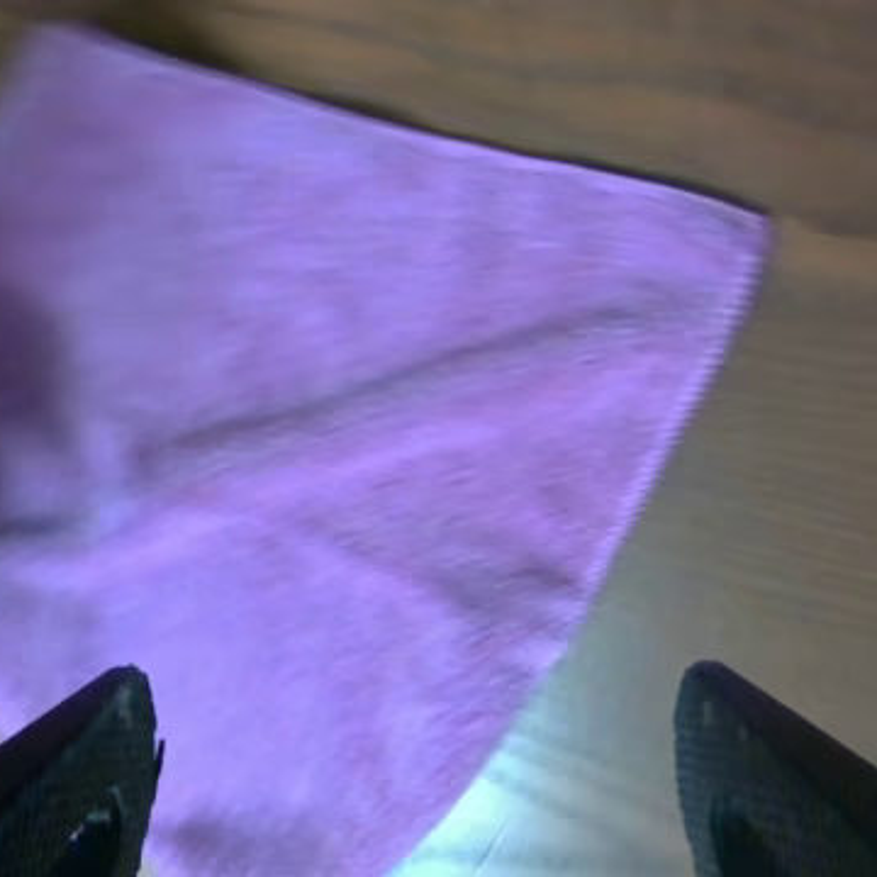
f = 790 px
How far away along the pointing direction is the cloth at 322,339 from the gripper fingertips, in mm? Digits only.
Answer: 176
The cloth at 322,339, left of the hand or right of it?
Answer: left
